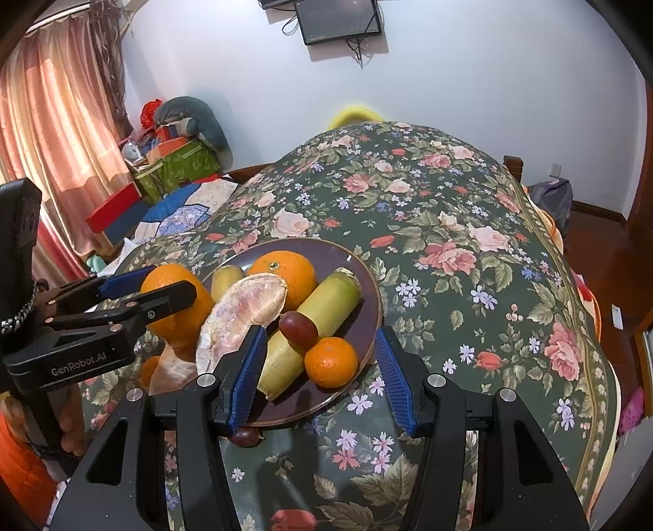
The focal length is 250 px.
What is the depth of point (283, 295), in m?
0.169
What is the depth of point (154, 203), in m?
1.406
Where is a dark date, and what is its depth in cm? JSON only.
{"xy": [245, 437], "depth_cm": 13.7}
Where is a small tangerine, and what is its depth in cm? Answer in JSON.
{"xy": [331, 362], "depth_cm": 14.6}
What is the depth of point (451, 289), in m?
0.205
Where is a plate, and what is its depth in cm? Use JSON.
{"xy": [357, 264], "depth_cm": 23.1}
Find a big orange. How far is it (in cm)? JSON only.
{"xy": [183, 325], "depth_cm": 15.8}
